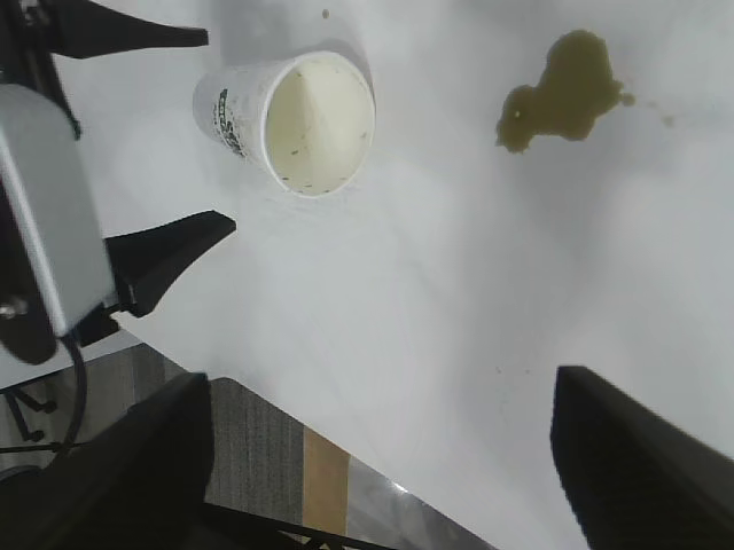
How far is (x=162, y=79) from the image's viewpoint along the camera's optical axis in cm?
52.0

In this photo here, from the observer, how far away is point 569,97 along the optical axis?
0.295 meters

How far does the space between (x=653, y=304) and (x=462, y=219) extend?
113mm

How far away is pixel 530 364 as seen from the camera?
0.341m

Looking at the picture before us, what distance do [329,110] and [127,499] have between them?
34.5 centimetres

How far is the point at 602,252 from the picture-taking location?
30.2cm

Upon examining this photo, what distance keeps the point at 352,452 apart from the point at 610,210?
0.852 feet

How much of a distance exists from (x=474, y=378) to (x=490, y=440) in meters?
0.039

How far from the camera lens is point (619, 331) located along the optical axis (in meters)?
0.305

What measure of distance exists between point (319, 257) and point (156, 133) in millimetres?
220

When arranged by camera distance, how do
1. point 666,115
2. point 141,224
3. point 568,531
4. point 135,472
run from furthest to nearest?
point 141,224, point 568,531, point 666,115, point 135,472

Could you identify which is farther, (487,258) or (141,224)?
(141,224)

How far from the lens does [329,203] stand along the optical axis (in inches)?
16.45

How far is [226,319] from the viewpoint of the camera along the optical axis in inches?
20.33

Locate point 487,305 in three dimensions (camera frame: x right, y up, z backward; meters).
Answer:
(0.070, -0.026, -0.351)

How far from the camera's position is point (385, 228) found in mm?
390

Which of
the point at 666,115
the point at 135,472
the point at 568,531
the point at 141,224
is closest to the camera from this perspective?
the point at 135,472

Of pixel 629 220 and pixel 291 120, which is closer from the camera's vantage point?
pixel 629 220

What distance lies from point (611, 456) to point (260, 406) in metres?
1.898

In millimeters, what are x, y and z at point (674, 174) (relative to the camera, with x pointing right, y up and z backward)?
(140, 40, -273)

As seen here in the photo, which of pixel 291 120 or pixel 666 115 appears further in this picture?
pixel 291 120

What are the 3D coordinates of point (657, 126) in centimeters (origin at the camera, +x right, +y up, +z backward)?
(13.2, 6.2, -27.3)

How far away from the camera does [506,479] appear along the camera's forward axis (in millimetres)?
363
